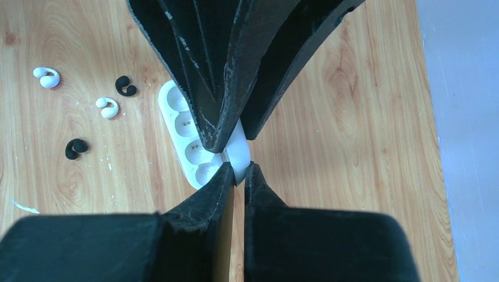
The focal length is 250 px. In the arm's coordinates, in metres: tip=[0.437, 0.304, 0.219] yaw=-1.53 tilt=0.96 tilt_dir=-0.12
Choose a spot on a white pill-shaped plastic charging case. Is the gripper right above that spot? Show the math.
White pill-shaped plastic charging case: pixel (200, 161)
Where the gripper would land: (212, 162)
Error right in the image ≈ -0.022 m
Error up in the image ≈ 0.005 m
Image right, in the arm's axes = (cos(yaw), sin(yaw)) = (cos(-1.53), sin(-1.53)) = (0.041, -0.999)
Image up, in the arm's axes = (-sin(yaw), cos(yaw)) = (0.999, 0.041)
Move = error right × image right + error up × image up = -0.022 × (0.041, -0.999) + 0.005 × (0.999, 0.041) = (0.004, 0.022) m
Goal = tip + move = (0.437, 0.304) + (0.004, 0.022) = (0.441, 0.326) m
Distance to move = √(0.004² + 0.022²) = 0.022 m
Lined up (within 0.02 m)? 0.022 ≥ 0.02, so no
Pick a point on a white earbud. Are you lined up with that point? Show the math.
White earbud: pixel (49, 80)
Where the gripper would land: (212, 162)
Error right in the image ≈ -0.200 m
Error up in the image ≈ 0.100 m
Image right, in the arm's axes = (cos(yaw), sin(yaw)) = (cos(-1.53), sin(-1.53)) = (0.041, -0.999)
Image up, in the arm's axes = (-sin(yaw), cos(yaw)) = (0.999, 0.041)
Move = error right × image right + error up × image up = -0.200 × (0.041, -0.999) + 0.100 × (0.999, 0.041) = (0.092, 0.204) m
Goal = tip + move = (0.437, 0.304) + (0.092, 0.204) = (0.529, 0.508) m
Distance to move = √(0.092² + 0.204²) = 0.224 m
Lined up (within 0.02 m)? 0.224 ≥ 0.02, so no
